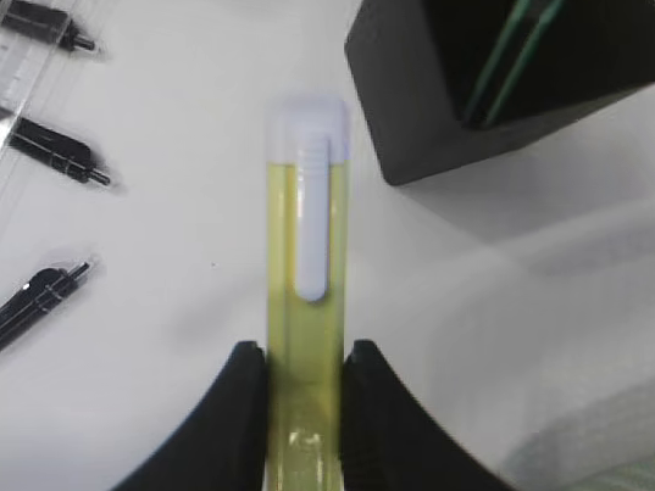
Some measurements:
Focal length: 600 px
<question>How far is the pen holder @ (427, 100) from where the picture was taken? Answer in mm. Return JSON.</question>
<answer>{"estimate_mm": 199}</answer>
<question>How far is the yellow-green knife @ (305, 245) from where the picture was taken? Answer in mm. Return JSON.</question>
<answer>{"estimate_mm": 107}</answer>
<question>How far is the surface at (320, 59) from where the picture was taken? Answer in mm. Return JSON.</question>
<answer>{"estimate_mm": 281}</answer>
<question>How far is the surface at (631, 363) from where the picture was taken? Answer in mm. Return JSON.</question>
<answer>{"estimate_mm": 291}</answer>
